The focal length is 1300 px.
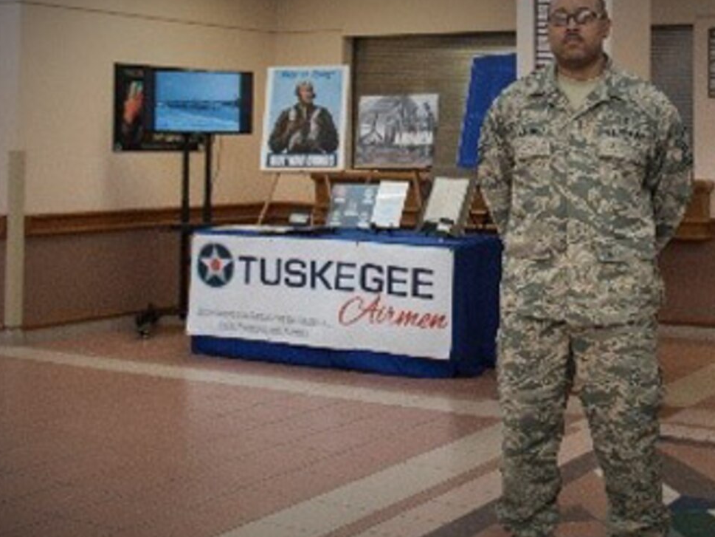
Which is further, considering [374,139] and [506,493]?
[374,139]

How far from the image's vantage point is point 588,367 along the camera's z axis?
3476mm

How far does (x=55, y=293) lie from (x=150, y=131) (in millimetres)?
1320

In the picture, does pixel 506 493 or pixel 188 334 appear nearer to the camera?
pixel 506 493

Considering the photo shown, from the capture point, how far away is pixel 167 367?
26.0 ft

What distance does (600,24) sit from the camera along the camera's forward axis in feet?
11.4

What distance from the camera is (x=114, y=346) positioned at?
886 cm

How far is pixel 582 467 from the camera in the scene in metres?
5.22

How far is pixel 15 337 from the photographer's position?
29.6 ft

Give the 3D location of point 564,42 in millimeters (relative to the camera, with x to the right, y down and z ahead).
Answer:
(557, -607, 3475)

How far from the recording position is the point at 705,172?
9.14 metres

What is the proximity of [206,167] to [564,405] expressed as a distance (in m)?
6.05

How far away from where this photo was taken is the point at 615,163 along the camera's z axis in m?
3.46

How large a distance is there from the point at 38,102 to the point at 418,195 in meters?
2.69

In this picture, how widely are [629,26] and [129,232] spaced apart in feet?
14.3

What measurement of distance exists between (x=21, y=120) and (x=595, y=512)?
567 cm

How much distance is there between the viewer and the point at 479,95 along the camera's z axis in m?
7.58

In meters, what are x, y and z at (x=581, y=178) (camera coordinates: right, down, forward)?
(0.60, -0.24, 3.47)

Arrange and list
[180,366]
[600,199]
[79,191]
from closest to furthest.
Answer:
[600,199] < [180,366] < [79,191]

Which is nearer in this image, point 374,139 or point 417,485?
point 417,485

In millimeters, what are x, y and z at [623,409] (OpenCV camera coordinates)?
(709, 377, 3444)

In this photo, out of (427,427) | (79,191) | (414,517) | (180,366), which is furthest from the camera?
(79,191)

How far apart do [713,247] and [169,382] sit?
157 inches
